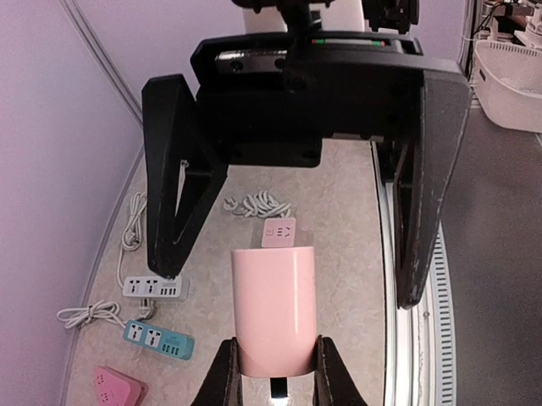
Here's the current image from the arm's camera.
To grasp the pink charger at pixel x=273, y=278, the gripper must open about 2.5 cm.
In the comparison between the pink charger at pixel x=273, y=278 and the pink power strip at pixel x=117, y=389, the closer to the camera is the pink charger.
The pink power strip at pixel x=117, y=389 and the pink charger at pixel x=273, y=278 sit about 60.5 cm from each other.
